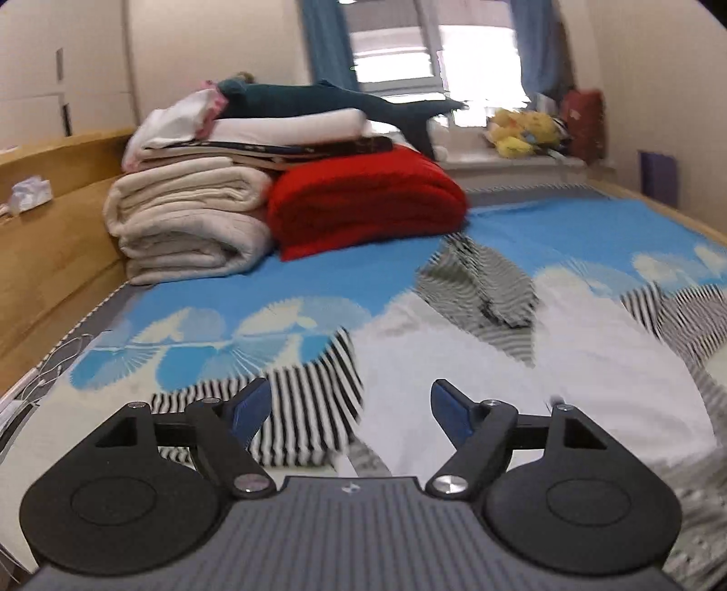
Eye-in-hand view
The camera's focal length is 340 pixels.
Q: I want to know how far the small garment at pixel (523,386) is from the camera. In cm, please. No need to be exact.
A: roughly 39 cm
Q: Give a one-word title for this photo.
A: Bedroom
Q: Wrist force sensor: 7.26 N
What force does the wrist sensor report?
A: The wrist sensor reports a force of 7.26 N.
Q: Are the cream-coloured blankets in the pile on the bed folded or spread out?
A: Folded
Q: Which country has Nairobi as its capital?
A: Kenya
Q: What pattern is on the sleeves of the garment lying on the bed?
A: The sleeves have dark and light stripes.
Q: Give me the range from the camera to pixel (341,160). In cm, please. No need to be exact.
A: roughly 92 cm
